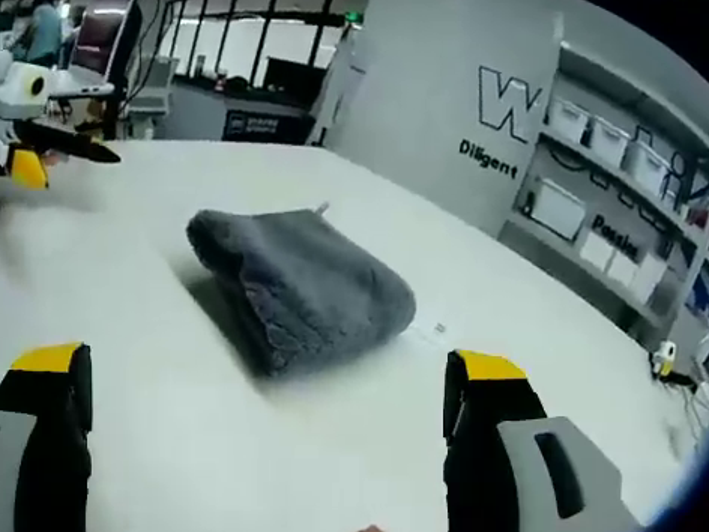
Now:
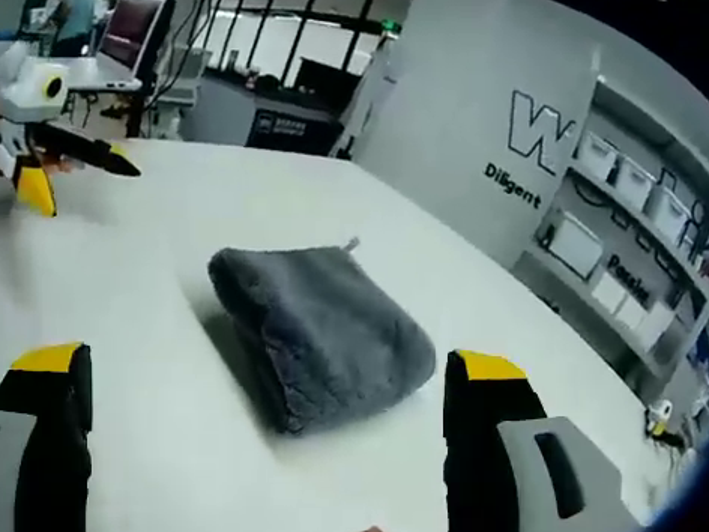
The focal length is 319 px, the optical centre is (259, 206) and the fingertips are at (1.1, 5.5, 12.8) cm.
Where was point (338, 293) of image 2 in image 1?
[313, 248]
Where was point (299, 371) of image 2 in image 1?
[277, 306]
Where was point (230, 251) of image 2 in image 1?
[206, 213]
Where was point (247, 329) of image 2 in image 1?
[227, 282]
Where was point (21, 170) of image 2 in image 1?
[14, 153]
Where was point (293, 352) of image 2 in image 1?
[270, 291]
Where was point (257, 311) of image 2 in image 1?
[233, 260]
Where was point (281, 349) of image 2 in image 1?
[259, 290]
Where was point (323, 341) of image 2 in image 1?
[300, 284]
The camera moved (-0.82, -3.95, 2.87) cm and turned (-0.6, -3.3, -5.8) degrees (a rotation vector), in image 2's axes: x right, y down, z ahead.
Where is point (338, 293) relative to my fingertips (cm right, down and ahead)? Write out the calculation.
In image 1: (313, 248)
Lens distortion: too large to triangulate
Depth by eye ≈ 29.4 cm
Right of the camera ≈ 7.7 cm
Down from the camera ≈ 8.4 cm
From the fingertips = (right, down, depth) - fingertips = (7.7, 8.4, 29.4) - (1.1, 5.5, 12.8) = (6.6, 2.9, 16.6) cm
Between the fingers? no
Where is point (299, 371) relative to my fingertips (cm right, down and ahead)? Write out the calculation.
In image 1: (277, 306)
Lens distortion: too large to triangulate
Depth by eye ≈ 19.8 cm
Right of the camera ≈ 2.8 cm
Down from the camera ≈ 11.4 cm
From the fingertips = (right, down, depth) - fingertips = (2.8, 11.4, 19.8) - (1.1, 5.5, 12.8) = (1.7, 5.9, 7.0) cm
Between the fingers? no
